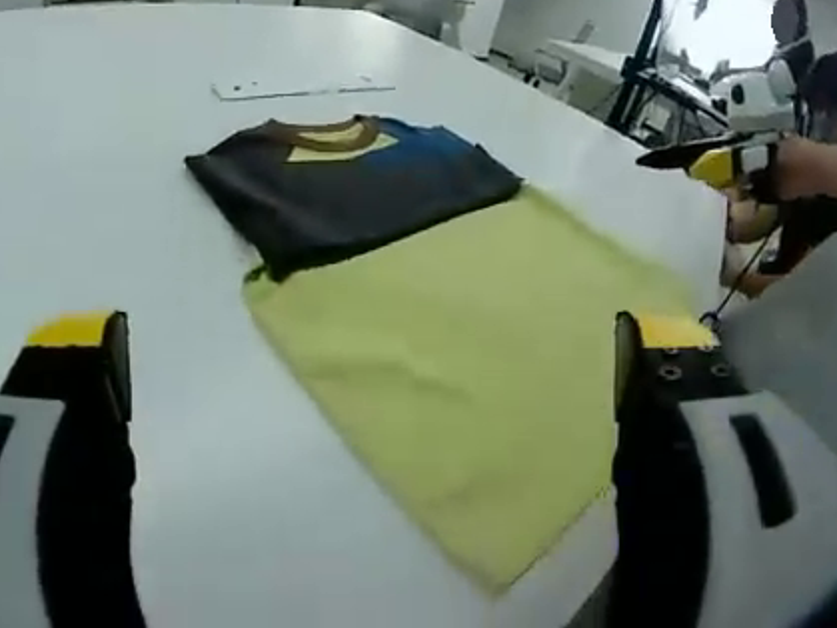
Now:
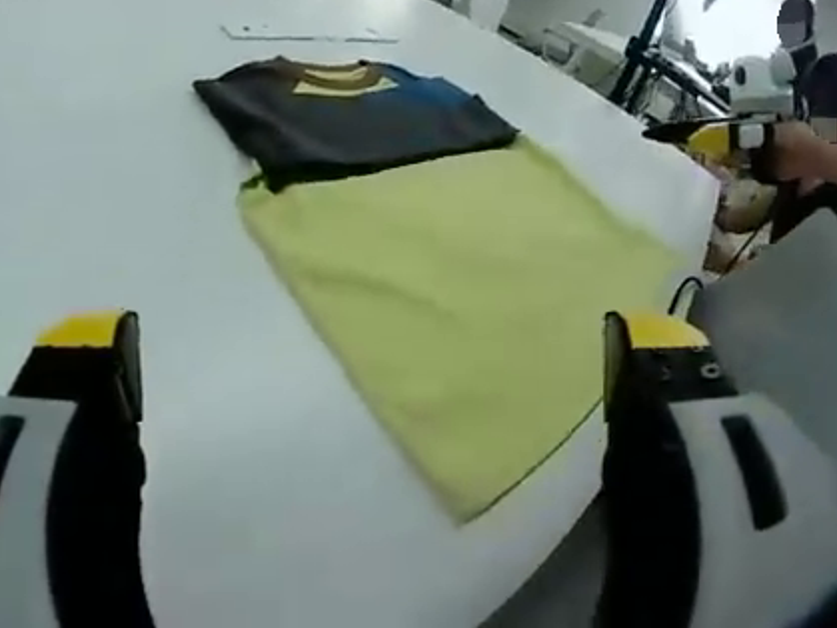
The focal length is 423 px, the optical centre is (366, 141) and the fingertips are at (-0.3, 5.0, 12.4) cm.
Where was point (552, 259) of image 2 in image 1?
[566, 316]
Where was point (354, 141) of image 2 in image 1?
[356, 213]
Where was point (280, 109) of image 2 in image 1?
[277, 184]
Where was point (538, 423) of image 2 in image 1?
[559, 492]
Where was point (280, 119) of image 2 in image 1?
[278, 197]
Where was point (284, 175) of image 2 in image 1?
[288, 263]
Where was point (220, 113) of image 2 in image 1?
[215, 193]
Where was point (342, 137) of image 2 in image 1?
[343, 209]
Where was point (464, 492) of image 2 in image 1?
[492, 569]
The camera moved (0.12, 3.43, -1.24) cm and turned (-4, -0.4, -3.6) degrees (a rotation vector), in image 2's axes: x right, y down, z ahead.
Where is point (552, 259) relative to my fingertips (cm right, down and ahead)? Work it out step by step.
Match in image 1: (566, 316)
Lens distortion: too large to triangulate
Depth by eye ~ 30.0 cm
Right of the camera ~ 14.6 cm
Down from the camera ~ 9.2 cm
From the fingertips = (right, down, depth) - fingertips = (14.6, 9.2, 30.0) - (-0.3, 5.0, 12.4) = (14.9, 4.2, 17.6) cm
Between the fingers? no
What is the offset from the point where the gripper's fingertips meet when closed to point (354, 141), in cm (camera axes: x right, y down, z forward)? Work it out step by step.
Match in image 1: (356, 213)
Lens distortion: small
Corrected for the turn = (356, 213) rotated by (4, 0.4, 3.6) degrees = (355, 182)
Shift in y = 182 - 141 = 41 px
Pixels from centre = 182 - 141 = 41 px
Depth = (focal length * move down - pixels from centre * move ahead) / shift = (423 * 3.43 - 41 * (-1.24)) / 41 = (1450.89 - (-50.84)) / 41 = 1501.73 / 41 = 36.6 cm
Right of the camera = (x - centre x) * depth / focal length = (354 - 366) * 36.6 / 423 = -1.0 cm
Down from the camera = (y - centre y) * depth / focal length = (141 - 141) * 36.6 / 423 = 0.0 cm
From the fingertips = (right, down, depth) - fingertips = (-1.0, 0.0, 36.6) - (-0.3, 5.0, 12.4) = (-0.7, -5.0, 24.2) cm
Between the fingers? no
